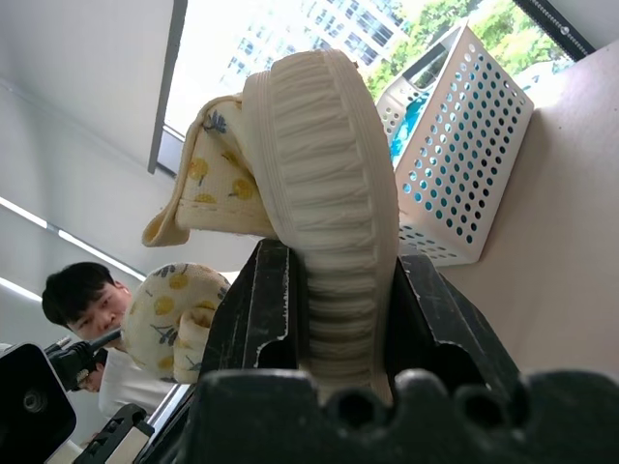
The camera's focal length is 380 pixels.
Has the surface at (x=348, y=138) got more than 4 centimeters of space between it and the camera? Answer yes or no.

yes

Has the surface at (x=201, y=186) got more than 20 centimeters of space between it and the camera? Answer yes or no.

no

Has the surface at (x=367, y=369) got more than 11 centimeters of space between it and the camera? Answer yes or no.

no

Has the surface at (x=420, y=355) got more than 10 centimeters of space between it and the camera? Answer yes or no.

no

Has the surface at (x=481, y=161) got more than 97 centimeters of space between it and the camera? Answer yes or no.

no

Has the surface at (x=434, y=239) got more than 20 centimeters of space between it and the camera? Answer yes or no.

yes

